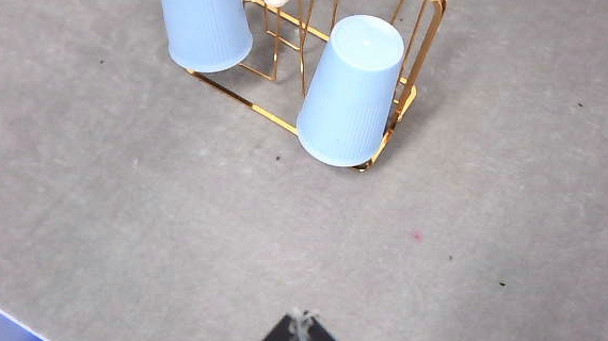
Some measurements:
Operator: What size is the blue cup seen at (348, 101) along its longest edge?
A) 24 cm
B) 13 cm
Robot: B)
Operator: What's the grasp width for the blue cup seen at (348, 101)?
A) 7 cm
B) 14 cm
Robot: A)
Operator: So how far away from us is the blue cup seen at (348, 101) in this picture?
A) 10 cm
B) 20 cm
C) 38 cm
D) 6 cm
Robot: C)
